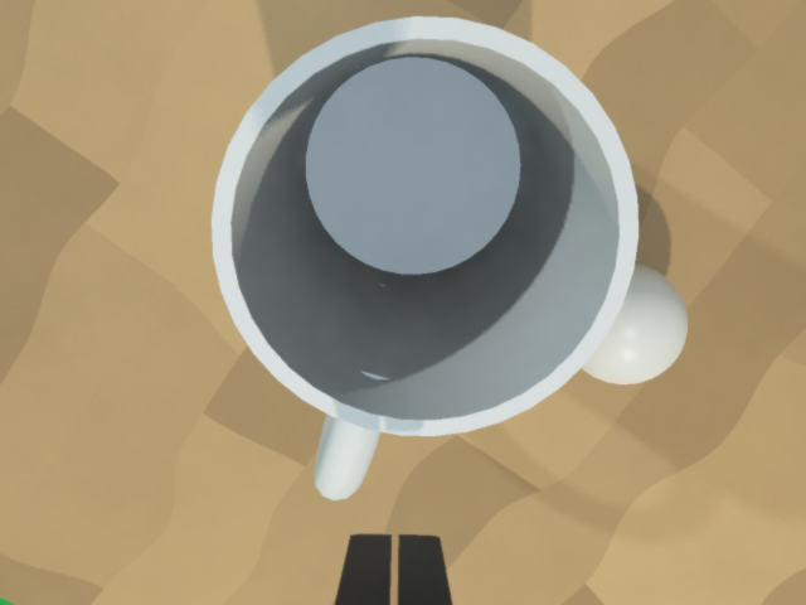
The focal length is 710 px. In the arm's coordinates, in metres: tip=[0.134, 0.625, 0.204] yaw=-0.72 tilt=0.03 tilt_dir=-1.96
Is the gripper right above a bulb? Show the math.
Bulb: at (642, 332)
Spot straight below the gripper: (396, 316)
Error right in the image ~ 0.065 m
Error up in the image ~ 0.009 m (as if seen from straight overhead; perspective puts the point's pixel below the landing spot)
Image right, in the arm's axes = (cos(yaw), sin(yaw)) = (cos(-0.72), sin(-0.72)) = (0.752, -0.659)
Image up, in the arm's axes = (-sin(yaw), cos(yaw)) = (0.659, 0.752)
Move = error right * image right + error up * image up = 0.065 * (0.752, -0.659) + 0.009 * (0.659, 0.752) = (0.055, -0.036) m
Target = tip + move = (0.134, 0.625) + (0.055, -0.036) = (0.189, 0.589) m
Length of the move = sqrt(0.055**2 + (-0.036)**2) = 0.066 m
Lined up (within 0.02 m)? 0.066 >= 0.02, so no
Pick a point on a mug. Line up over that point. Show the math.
Mug: at (422, 232)
Spot straight below the gripper: (396, 316)
Error right in the image ~ 0.007 m
Error up in the image ~ 0.028 m
Image right, in the arm's axes = (cos(yaw), sin(yaw)) = (cos(-0.72), sin(-0.72)) = (0.752, -0.659)
Image up, in the arm's axes = (-sin(yaw), cos(yaw)) = (0.659, 0.752)
Move = error right * image right + error up * image up = 0.007 * (0.752, -0.659) + 0.028 * (0.659, 0.752) = (0.024, 0.016) m
Target = tip + move = (0.134, 0.625) + (0.024, 0.016) = (0.158, 0.641) m
Length of the move = sqrt(0.024**2 + 0.016**2) = 0.029 m
Lined up before moving (within 0.02 m)? 0.029 >= 0.02, so no
